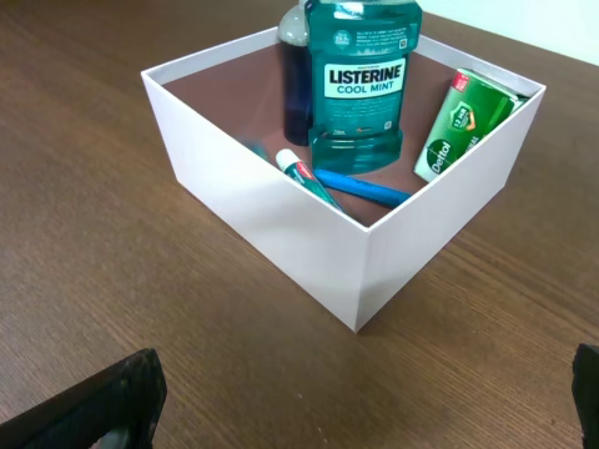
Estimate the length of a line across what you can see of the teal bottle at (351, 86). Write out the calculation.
True size ~ 6.7 cm
Opposite edges: (313, 86), (404, 86)
Size in the image = 404 - 313 = 91 px
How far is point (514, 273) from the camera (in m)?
0.283
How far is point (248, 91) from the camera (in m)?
0.328
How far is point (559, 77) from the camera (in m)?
0.495
